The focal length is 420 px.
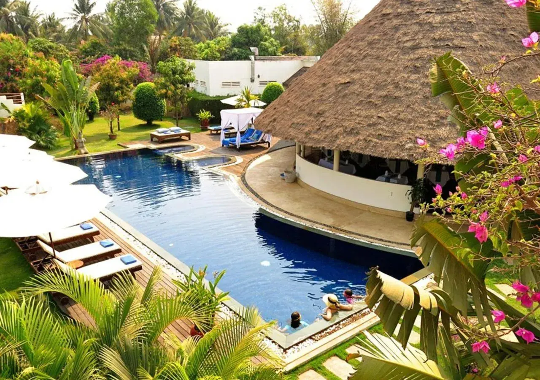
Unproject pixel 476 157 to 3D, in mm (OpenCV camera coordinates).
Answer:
(2069, -328, 4160)

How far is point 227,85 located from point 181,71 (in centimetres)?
521

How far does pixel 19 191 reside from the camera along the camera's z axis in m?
8.78

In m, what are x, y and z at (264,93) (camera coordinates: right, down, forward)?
(-0.40, -6.84, 29.34)

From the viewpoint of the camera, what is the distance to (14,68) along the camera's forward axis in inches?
1048

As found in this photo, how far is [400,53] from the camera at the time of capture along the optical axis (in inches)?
545

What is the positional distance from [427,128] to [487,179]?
31.5ft

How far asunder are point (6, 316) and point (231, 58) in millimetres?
37654

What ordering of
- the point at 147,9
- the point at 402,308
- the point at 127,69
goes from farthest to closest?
the point at 147,9
the point at 127,69
the point at 402,308

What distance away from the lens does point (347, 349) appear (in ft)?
22.9

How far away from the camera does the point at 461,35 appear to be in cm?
1347

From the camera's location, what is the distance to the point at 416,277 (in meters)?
9.43

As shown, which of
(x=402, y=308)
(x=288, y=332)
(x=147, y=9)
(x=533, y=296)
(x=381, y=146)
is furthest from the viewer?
(x=147, y=9)

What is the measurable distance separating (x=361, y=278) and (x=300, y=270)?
147cm

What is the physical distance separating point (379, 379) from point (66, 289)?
3.76 m

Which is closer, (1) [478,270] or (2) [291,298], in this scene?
(1) [478,270]

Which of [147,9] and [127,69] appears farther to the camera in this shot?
[147,9]

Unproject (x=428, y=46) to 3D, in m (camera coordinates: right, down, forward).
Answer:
(5.13, -4.63, 13.44)

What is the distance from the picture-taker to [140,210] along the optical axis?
1388cm

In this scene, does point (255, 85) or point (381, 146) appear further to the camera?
point (255, 85)

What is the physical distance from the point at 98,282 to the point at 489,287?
300 inches

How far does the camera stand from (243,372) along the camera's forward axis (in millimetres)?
4219

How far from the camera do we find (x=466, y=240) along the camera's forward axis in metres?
3.57
